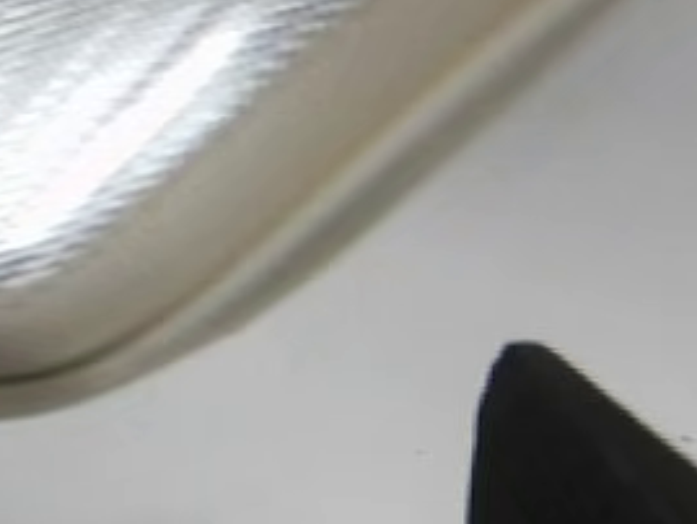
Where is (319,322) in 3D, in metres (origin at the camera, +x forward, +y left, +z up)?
(0.278, 0.006, -0.013)

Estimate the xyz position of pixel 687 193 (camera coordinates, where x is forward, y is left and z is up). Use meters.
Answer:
(0.273, -0.068, 0.014)

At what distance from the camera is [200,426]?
282 mm

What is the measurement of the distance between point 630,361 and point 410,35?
161mm

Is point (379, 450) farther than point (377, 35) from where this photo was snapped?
Yes

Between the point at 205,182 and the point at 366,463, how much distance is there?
156 mm

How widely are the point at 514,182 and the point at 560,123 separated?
0.01 m

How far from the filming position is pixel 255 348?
0.916 ft

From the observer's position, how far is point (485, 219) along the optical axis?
274 millimetres

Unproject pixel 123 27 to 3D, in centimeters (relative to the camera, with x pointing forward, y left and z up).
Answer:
(13.8, 2.5, 2.6)

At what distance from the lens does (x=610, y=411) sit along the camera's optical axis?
10.9cm

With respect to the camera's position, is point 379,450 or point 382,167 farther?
point 379,450

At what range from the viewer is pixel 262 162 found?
13.7 cm

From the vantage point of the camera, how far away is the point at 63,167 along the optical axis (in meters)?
0.14

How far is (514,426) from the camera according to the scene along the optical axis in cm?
11.2

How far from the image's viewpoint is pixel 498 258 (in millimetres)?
276

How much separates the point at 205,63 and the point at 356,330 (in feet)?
0.48

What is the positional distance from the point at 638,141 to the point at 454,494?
0.08 metres

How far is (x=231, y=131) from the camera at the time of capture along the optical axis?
0.14 m
